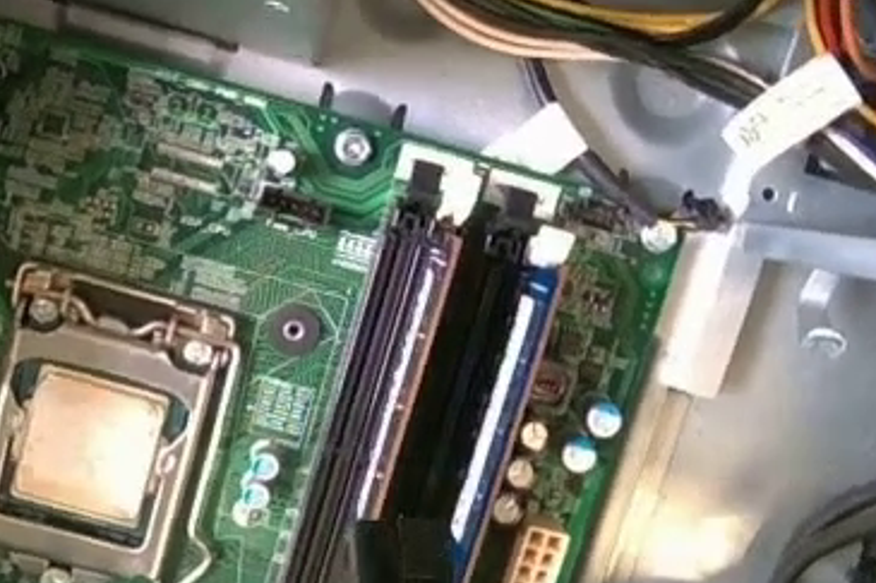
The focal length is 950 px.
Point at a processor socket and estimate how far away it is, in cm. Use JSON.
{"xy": [121, 373], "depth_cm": 21.3}
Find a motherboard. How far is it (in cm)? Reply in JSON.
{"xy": [42, 337], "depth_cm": 21.3}
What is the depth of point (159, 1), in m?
0.179
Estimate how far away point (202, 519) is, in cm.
22.4
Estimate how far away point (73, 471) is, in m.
0.217
